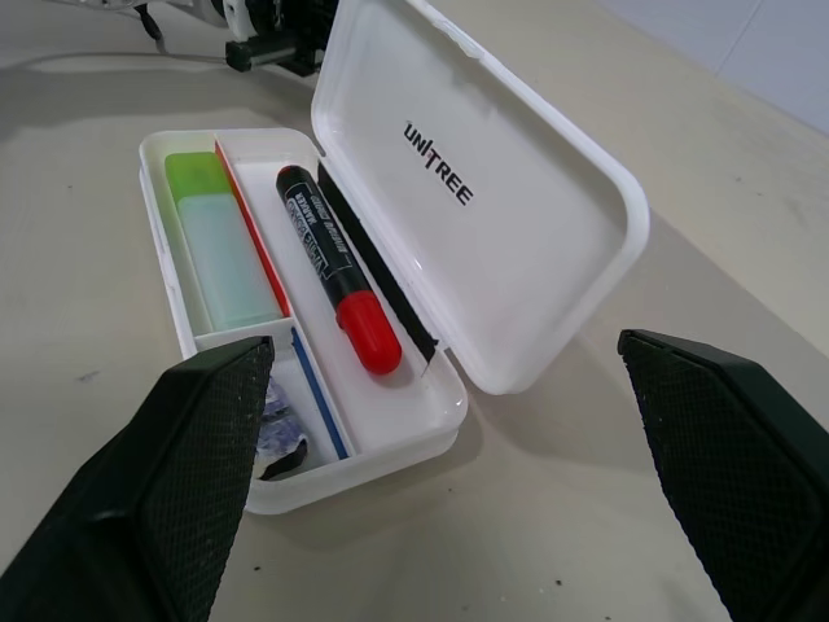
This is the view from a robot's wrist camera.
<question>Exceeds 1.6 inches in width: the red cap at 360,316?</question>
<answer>no</answer>
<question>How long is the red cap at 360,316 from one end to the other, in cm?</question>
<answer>3.6 centimetres</answer>
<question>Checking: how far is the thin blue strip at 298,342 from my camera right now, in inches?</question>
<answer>8.0 inches</answer>
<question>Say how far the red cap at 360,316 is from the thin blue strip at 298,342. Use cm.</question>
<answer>2.7 centimetres</answer>
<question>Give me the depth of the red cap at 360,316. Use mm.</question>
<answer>205 millimetres</answer>
